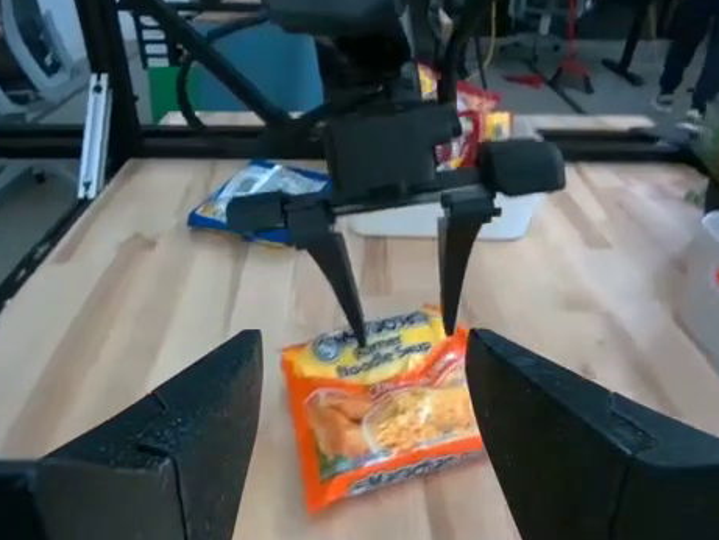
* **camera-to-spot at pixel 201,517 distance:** 6.7 centimeters
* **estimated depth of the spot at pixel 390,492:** 28.3 centimeters
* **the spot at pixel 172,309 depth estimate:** 39.9 centimeters
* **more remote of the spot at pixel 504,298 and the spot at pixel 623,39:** the spot at pixel 623,39
